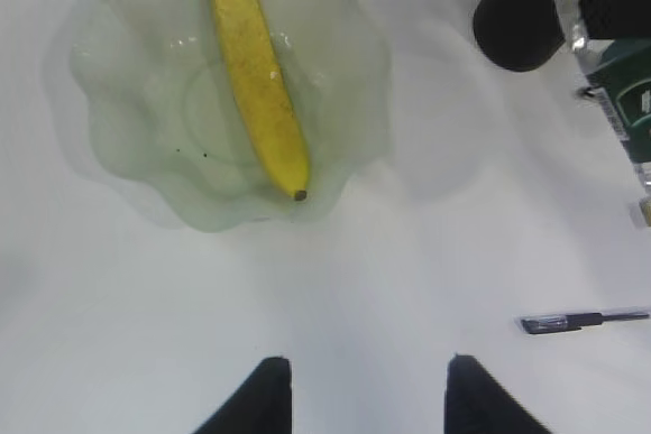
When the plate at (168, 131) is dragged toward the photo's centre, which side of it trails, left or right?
left
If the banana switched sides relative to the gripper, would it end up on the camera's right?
yes
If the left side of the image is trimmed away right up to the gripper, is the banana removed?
yes
